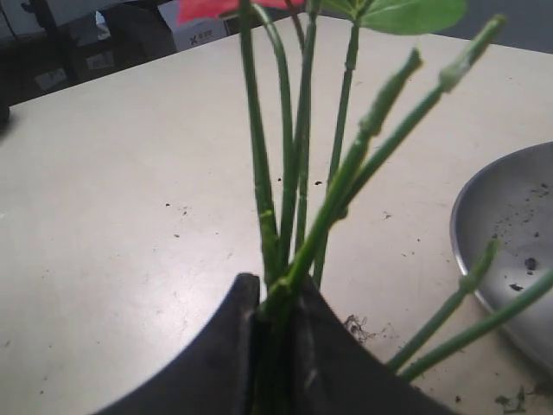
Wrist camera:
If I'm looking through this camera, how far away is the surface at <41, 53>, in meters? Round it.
1.62

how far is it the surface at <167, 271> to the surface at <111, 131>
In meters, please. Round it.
0.31

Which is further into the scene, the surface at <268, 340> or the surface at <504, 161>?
surface at <504, 161>

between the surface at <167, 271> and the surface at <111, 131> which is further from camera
surface at <111, 131>

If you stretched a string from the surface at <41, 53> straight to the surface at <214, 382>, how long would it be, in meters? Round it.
1.87

